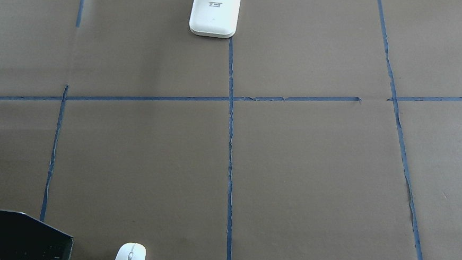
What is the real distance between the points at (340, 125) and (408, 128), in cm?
15.9
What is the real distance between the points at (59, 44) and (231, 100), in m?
0.464
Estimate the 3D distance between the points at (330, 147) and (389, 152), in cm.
13.6
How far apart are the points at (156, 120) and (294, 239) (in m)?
0.418
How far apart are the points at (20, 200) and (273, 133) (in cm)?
57.8
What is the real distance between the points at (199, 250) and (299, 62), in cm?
51.4
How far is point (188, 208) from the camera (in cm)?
80.3
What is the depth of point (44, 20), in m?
0.977
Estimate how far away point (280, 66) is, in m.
0.934
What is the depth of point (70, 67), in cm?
92.8
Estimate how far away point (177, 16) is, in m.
0.982
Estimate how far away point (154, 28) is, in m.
0.974
